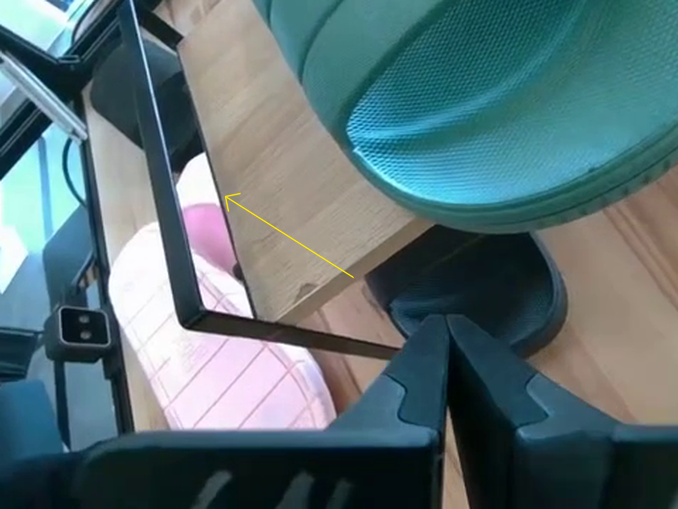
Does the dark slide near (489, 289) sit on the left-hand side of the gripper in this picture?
no

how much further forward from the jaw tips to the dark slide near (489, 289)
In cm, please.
about 13.5 centimeters

